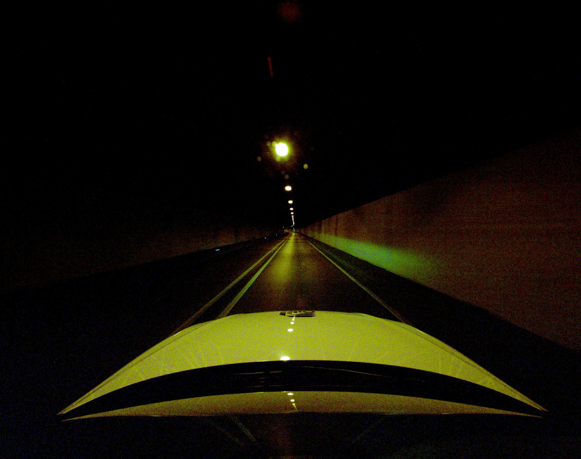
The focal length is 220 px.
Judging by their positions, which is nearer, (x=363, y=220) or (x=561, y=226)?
(x=561, y=226)

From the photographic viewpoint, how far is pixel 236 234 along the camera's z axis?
23.3m

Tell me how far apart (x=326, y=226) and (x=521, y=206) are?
63.4 feet

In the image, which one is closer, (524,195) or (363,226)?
(524,195)

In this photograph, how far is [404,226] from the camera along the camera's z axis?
643cm

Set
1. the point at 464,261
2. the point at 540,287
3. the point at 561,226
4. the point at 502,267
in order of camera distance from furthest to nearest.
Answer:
the point at 464,261, the point at 502,267, the point at 540,287, the point at 561,226

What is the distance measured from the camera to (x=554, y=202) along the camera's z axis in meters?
2.72

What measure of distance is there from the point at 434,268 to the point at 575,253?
8.35ft

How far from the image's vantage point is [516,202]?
3189mm

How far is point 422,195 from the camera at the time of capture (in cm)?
556

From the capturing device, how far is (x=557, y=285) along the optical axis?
8.67ft

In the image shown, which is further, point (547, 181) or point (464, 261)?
point (464, 261)

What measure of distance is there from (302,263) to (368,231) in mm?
3342

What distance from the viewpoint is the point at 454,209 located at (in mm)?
4399

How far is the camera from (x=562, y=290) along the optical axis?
260cm

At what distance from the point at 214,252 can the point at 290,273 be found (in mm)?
8512

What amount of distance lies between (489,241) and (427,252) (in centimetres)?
171

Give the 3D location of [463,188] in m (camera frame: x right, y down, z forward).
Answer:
(3.26, -0.76, 4.18)

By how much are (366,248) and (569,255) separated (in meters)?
7.18

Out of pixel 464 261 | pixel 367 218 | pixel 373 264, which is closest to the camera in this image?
pixel 464 261

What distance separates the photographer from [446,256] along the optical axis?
4.60 metres

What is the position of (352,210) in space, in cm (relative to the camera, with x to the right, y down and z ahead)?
(330, -102, 1232)

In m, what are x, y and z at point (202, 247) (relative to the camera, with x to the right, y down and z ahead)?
(-6.30, 1.32, 14.95)
